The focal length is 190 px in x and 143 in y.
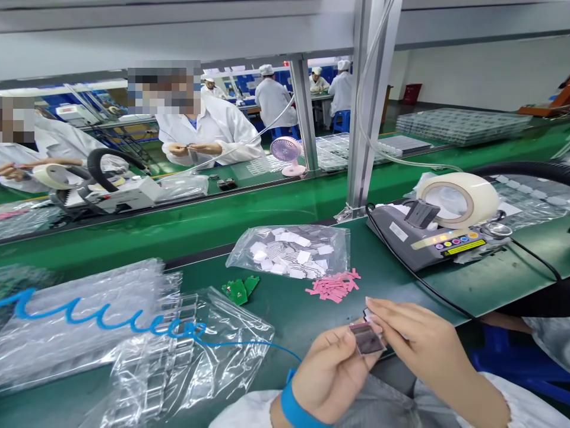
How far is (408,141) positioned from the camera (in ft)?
3.028

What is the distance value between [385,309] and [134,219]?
86.9 centimetres

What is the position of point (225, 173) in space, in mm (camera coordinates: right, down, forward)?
(-294, -271, 1022)

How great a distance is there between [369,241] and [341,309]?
0.718ft

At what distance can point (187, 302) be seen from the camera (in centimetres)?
43.0

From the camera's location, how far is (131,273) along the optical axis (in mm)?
455

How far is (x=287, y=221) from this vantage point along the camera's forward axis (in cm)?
95.5

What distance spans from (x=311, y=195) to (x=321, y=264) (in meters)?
0.555

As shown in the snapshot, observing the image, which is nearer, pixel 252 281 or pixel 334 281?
pixel 334 281

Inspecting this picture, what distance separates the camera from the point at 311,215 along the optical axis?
1018 mm

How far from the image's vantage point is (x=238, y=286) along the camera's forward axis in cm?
42.8

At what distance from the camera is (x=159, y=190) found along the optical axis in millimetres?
848

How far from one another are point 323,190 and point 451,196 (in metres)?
0.589

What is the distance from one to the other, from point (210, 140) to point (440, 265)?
3.831 ft

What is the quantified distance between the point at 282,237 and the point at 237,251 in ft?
0.362

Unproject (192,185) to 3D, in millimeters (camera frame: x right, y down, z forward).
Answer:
(-389, -165, 888)

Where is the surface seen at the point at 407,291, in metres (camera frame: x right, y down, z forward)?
(0.250, 0.212, 0.349)

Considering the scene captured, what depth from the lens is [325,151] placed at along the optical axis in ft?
3.047

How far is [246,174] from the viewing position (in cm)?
92.6
